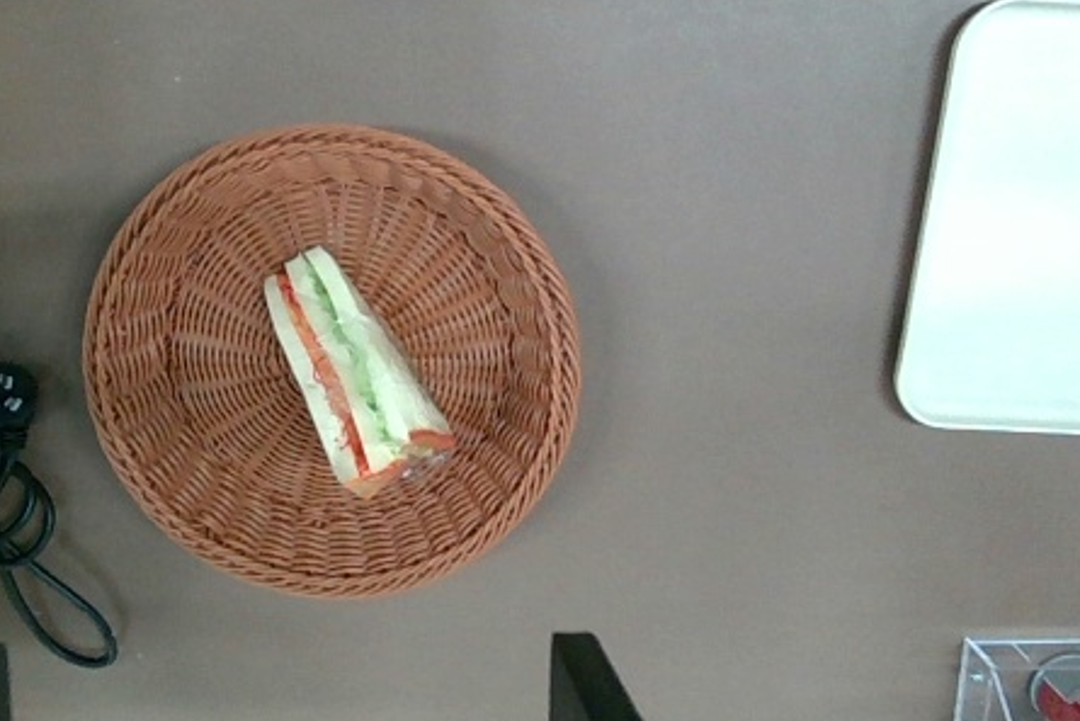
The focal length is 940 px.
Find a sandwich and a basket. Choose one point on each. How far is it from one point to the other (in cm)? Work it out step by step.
Sandwich: pixel (350, 372), depth ≈ 51.3 cm
Basket: pixel (166, 423), depth ≈ 59.7 cm
Offset in the image plane ≈ 12.9 cm
Depth offset = 59.7 - 51.3 = 8.4 cm
Distance = √(offset in the image plane² + depth offset²) = √(12.9² + 8.4²) = 15.4 cm
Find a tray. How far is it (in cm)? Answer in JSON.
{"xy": [1064, 217], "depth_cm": 57.3}
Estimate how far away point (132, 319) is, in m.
0.57
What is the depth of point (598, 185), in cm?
58.0
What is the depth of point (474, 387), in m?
0.60
